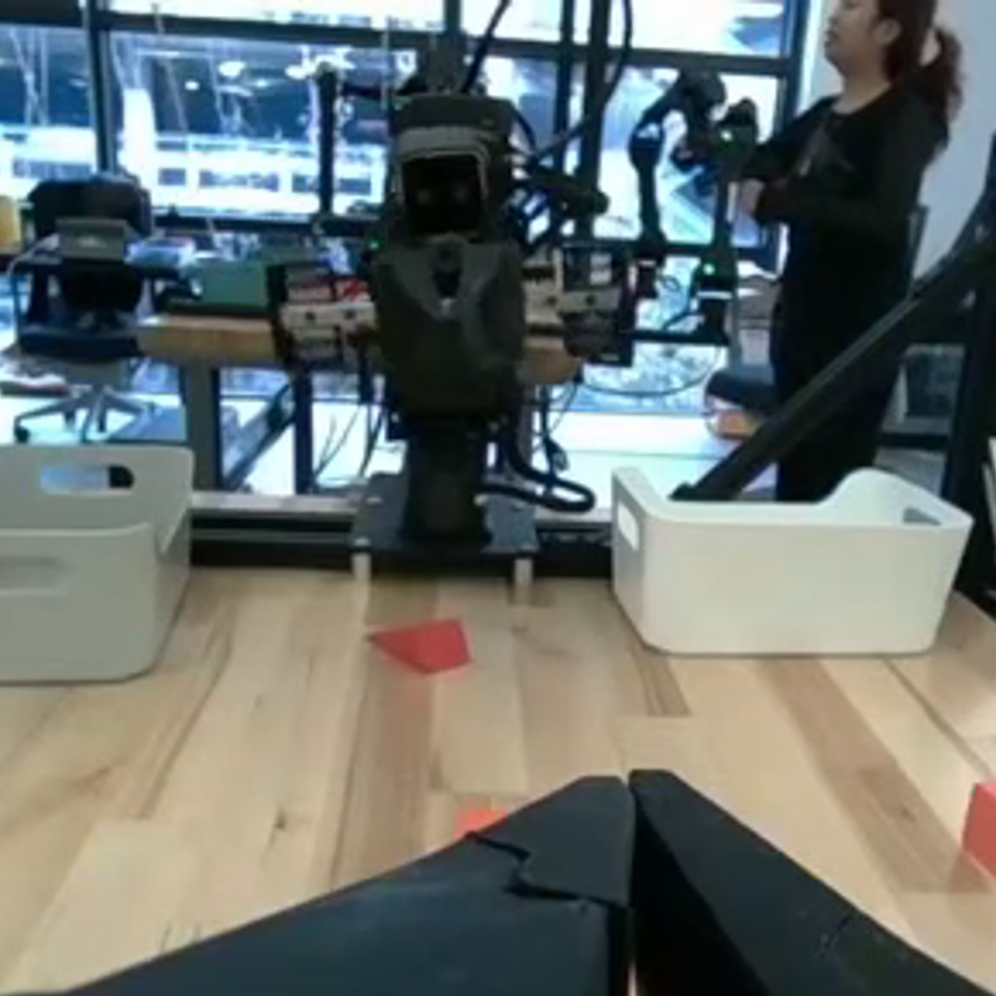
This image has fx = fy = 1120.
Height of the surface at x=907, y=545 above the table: 70 mm
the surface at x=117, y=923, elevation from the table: 0 mm
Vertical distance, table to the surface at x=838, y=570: 53 mm
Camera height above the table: 246 mm
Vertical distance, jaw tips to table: 189 mm
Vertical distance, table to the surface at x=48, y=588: 56 mm
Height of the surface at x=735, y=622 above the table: 20 mm
